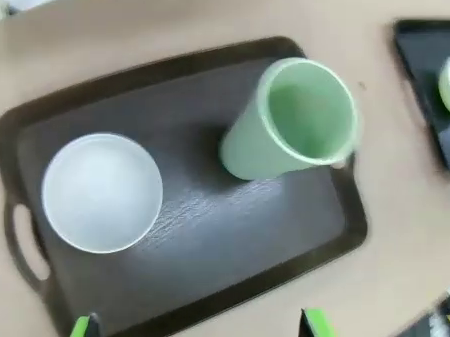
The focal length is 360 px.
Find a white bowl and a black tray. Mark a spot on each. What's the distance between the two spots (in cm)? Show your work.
White bowl: pixel (101, 193), depth ≈ 36.9 cm
Black tray: pixel (228, 238), depth ≈ 41.5 cm
Difference across the image ≈ 14.3 cm
Depth difference = 41.5 - 36.9 = 4.6 cm
Total distance = sqrt(difference across the image^2 + depth difference^2) = sqrt(14.3^2 + 4.6^2) = 15.0 cm
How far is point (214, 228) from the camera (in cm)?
41.1
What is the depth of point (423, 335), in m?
0.664
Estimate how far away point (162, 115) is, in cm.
40.4
